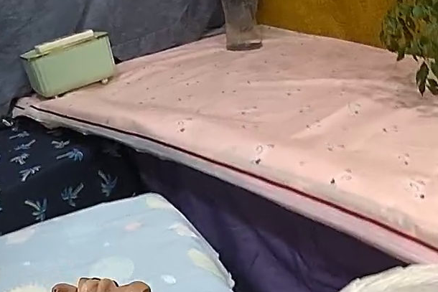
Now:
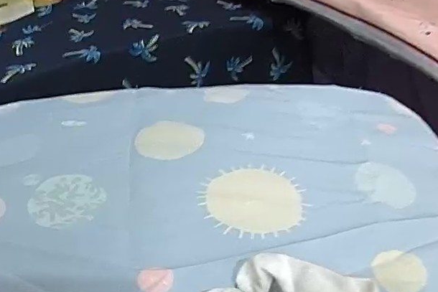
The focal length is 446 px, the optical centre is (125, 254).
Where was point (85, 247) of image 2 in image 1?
out of view
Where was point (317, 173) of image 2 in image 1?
[65, 277]
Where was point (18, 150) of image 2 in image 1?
out of view
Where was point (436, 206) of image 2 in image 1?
[148, 274]
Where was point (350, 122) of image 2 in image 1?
[103, 230]
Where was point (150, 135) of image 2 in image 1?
out of view
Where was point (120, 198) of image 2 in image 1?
out of view
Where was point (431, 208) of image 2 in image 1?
[144, 277]
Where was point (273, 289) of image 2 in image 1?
out of view
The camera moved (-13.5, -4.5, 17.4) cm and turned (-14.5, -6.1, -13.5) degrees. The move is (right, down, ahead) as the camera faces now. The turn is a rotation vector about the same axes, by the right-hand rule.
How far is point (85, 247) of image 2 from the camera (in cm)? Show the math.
Same point in image 1: out of view, so can't triangulate
Depth ~ 25.6 cm
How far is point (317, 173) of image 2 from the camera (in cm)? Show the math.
Same point in image 1: (65, 277)
Lens distortion: too large to triangulate
Depth ~ 28.0 cm
